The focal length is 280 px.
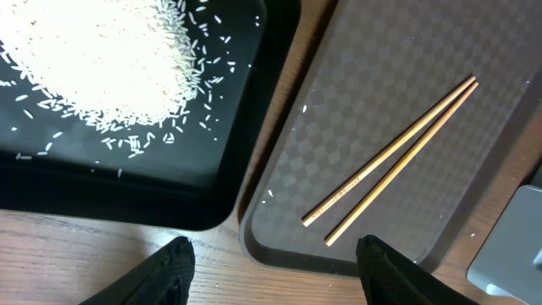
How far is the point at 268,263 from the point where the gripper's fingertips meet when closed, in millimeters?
197

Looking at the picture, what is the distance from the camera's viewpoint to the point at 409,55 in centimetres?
26.1

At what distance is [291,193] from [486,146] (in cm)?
26.5

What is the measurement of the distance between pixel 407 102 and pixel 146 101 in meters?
0.243

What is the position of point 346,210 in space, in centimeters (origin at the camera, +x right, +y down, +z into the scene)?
(8.1, 6.3, 30.1)

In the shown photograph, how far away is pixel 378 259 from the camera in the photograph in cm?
8.0

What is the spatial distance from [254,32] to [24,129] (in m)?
0.172

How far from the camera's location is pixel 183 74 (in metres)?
0.202

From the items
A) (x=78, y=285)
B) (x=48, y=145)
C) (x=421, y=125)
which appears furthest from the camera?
(x=421, y=125)

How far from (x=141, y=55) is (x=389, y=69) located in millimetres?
214

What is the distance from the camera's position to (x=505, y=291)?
38.5 cm

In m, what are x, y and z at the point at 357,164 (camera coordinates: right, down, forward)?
(0.088, 0.012, 0.284)

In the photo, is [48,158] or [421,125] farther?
[421,125]

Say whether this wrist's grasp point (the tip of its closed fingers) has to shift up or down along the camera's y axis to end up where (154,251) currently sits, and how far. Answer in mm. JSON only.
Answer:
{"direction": "down", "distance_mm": 54}

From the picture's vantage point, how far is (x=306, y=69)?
0.233 m

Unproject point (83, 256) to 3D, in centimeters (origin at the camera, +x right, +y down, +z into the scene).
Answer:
(-15.7, 8.5, 22.6)

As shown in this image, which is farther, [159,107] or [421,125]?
[421,125]

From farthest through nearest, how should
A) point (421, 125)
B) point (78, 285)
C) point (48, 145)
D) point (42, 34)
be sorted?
1. point (421, 125)
2. point (78, 285)
3. point (48, 145)
4. point (42, 34)

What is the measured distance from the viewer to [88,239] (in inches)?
8.76

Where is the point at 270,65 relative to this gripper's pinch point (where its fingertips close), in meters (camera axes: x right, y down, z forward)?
(-0.001, -0.098, 0.106)

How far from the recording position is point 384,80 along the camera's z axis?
26.2cm

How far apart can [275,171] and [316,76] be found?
0.302 ft

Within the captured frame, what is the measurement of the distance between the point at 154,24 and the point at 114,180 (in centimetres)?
12.0

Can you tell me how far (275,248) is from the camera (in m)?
0.286

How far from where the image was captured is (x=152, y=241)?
0.241 metres

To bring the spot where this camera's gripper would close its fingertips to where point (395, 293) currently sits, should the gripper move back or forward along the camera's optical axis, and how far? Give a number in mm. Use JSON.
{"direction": "back", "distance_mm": 26}

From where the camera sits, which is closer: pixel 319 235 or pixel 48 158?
pixel 48 158
